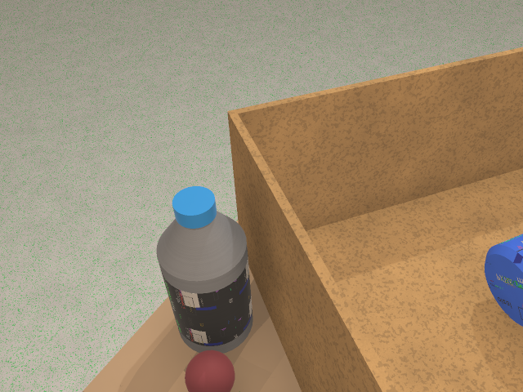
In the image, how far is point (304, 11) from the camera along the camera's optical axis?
2790 millimetres

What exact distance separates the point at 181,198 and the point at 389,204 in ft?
0.927

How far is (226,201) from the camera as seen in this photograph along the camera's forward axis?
5.212 ft

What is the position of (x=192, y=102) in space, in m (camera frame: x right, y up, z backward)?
(-0.312, 0.423, -2.069)

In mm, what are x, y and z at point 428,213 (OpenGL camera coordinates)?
(188, -20, -515)

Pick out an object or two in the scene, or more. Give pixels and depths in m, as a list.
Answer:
- ball (210,372): 0.350 m

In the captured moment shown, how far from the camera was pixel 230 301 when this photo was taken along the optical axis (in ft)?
1.176

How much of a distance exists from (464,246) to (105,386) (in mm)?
372

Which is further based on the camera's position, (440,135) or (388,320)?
(440,135)

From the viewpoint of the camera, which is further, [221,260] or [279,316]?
[279,316]

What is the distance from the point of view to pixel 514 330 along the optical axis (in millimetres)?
406

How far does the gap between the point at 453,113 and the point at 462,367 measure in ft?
0.785

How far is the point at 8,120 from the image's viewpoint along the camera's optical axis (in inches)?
79.15

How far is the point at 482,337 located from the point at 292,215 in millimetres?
238

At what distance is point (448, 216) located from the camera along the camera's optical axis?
1.673ft

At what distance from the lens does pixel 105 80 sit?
2245 millimetres

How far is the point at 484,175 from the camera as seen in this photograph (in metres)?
0.547

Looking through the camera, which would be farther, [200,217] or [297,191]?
[297,191]
